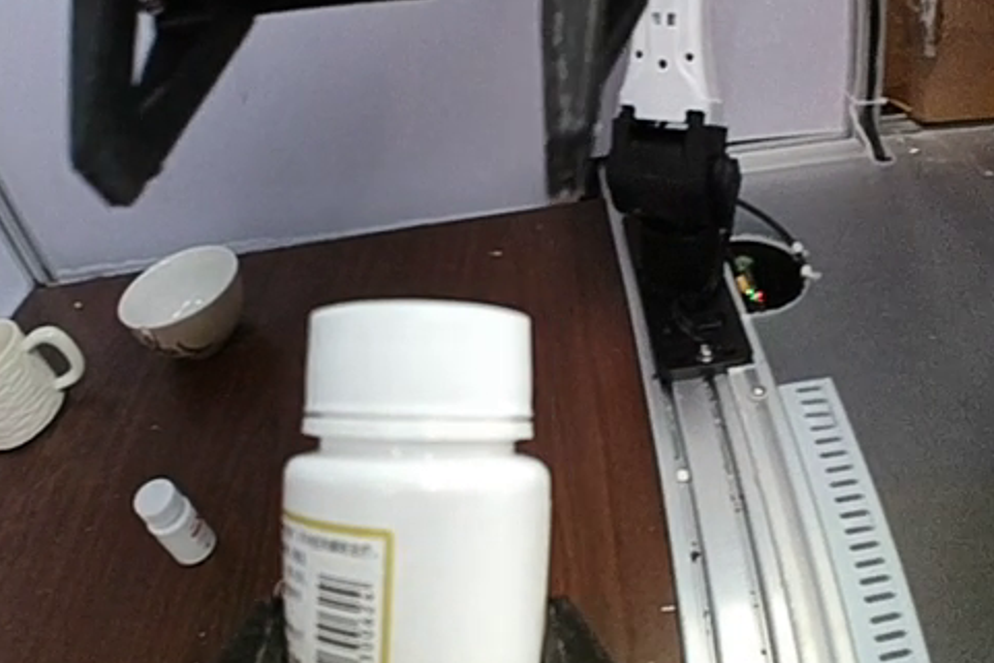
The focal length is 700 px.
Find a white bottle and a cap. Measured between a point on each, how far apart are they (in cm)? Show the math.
White bottle: pixel (416, 529), depth ≈ 6.9 cm
Cap: pixel (393, 360), depth ≈ 7.5 cm
Offset in the image plane ≈ 1.7 cm
Depth offset = 7.5 − 6.9 = 0.6 cm
Total distance = √(offset in the image plane² + depth offset²) = √(1.7² + 0.6²) = 1.8 cm
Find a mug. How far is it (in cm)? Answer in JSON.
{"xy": [3, 385], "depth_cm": 53.8}
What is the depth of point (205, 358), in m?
0.60
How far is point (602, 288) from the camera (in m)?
0.55
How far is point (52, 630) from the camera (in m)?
0.39
